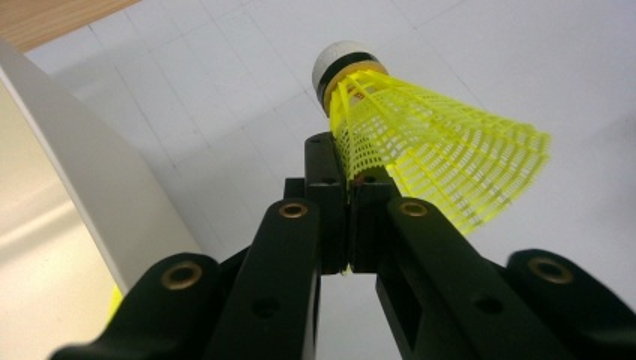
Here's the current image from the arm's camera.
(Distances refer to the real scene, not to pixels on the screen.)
the point at column 323, row 212 to the point at column 65, row 50 straight line:
12 inches.
distance the point at column 69, row 281 to the point at column 17, row 141:
4 inches.
farther target (the point at column 327, row 254, the point at column 69, row 281):
The point at column 69, row 281.
spatial distance the point at column 327, row 254 to the point at column 495, row 30:
12 inches.
